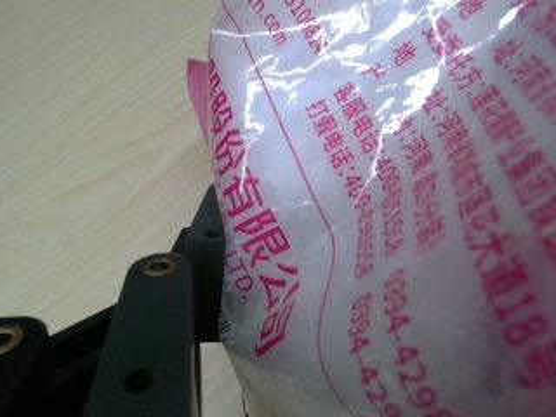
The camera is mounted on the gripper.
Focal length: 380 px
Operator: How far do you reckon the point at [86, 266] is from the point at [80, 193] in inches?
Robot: They're about 1.8 inches apart.
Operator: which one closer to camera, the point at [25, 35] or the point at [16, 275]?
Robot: I'd say the point at [16, 275].
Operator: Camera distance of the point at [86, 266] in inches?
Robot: Roughly 6.8 inches from the viewpoint.
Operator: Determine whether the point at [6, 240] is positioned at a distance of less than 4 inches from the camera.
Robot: No
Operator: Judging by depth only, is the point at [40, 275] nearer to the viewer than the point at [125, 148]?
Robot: Yes
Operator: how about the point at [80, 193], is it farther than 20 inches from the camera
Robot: No
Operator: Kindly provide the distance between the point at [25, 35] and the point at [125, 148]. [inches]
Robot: My estimate is 8.0 inches.
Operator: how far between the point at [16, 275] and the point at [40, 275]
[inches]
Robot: Just about 0.6 inches.
